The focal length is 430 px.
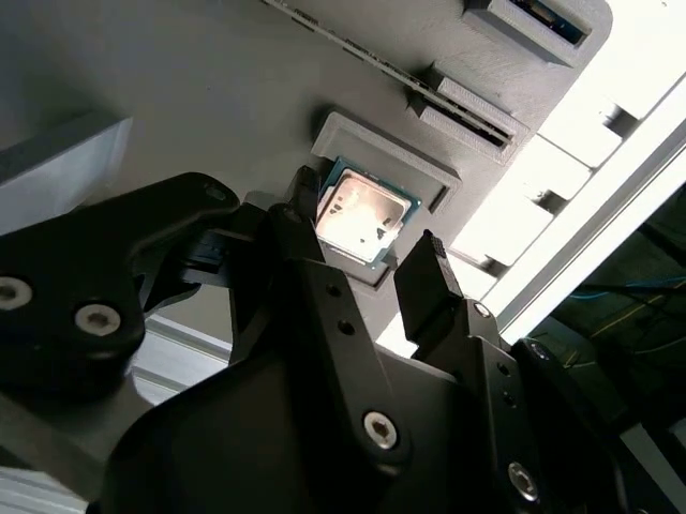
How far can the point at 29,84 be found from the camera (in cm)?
15.9

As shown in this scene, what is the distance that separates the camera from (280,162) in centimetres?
17.2

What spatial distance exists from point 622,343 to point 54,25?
1560 mm

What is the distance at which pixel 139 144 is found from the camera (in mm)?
170

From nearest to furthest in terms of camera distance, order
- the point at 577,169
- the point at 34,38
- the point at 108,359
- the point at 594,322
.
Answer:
the point at 108,359 < the point at 34,38 < the point at 577,169 < the point at 594,322

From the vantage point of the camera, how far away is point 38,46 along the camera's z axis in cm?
15.2

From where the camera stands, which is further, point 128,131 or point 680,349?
point 680,349

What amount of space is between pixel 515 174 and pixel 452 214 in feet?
0.105

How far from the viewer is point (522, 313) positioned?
8.59 inches

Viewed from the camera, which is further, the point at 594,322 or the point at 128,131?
the point at 594,322

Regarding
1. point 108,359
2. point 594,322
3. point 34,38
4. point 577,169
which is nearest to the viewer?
point 108,359

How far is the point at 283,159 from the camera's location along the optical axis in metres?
0.172

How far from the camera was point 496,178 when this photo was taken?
0.575 ft

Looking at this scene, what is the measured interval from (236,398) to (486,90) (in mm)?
142

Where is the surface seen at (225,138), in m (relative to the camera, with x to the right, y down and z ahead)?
(-0.046, -0.046, 0.168)

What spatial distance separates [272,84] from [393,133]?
4.9 centimetres

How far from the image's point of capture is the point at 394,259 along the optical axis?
0.192m

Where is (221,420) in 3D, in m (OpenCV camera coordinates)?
(-0.018, 0.025, 0.062)

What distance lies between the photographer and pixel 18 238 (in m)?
0.070

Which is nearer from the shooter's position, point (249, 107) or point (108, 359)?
point (108, 359)

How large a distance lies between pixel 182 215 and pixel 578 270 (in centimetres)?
18.6

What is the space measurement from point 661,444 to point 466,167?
121.9cm

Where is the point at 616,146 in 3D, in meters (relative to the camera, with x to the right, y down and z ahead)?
(0.114, -0.045, 0.174)
